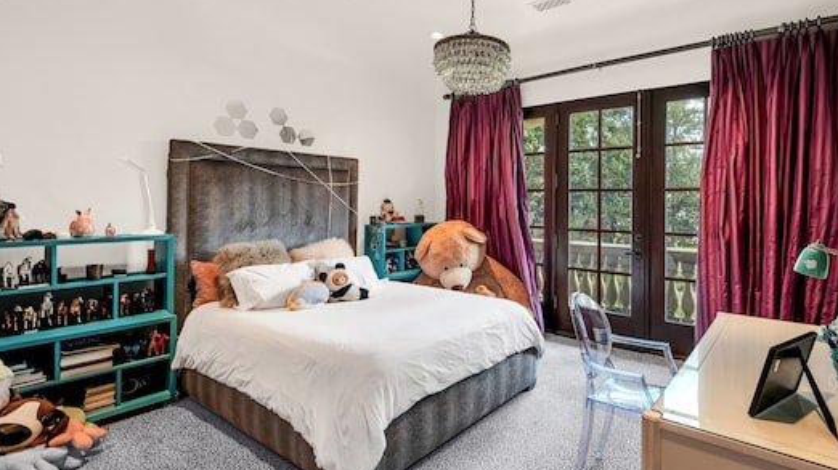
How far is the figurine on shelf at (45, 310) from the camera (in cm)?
239.6
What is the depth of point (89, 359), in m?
2.451
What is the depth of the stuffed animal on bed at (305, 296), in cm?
283.6
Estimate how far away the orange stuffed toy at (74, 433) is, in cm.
216.0
